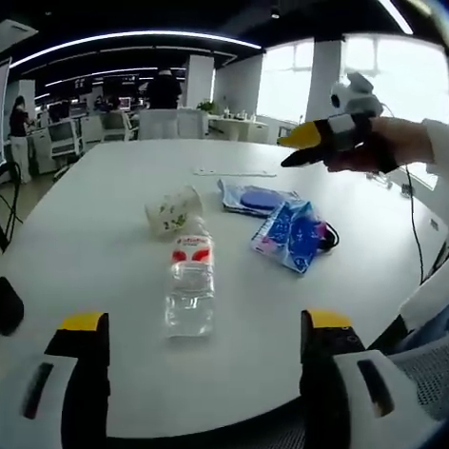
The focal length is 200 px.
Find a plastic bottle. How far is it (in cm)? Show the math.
Position in the image: (189, 300)
Edges: (168, 276), (213, 276)
Apparent span = 213 − 168 = 45 px
Physical span ≈ 4.9 cm
Depth = focal length × physical span / apparent span = 200 × 4.9 / 45 = 21.8 cm
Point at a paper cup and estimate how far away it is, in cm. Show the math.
Position in the image: (167, 216)
Edges: (149, 223), (200, 198)
Apparent span = √((200 − 149)² + (223 − 198)²) = 57 px
Physical span ≈ 9.0 cm
Depth = focal length × physical span / apparent span = 200 × 9.0 / 57 = 31.6 cm
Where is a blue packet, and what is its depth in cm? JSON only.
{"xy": [288, 237], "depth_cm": 28.4}
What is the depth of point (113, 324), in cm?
19.2
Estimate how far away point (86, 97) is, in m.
2.432
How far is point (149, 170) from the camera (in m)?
0.596
